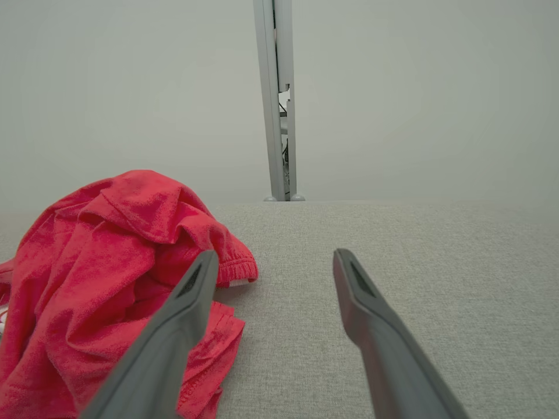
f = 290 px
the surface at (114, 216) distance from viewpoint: 0.18 metres.
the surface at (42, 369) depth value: 0.14 metres.
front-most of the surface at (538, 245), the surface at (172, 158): The surface at (538, 245).
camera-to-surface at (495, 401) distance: 0.17 metres.
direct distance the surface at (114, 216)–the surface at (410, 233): 0.31 metres.
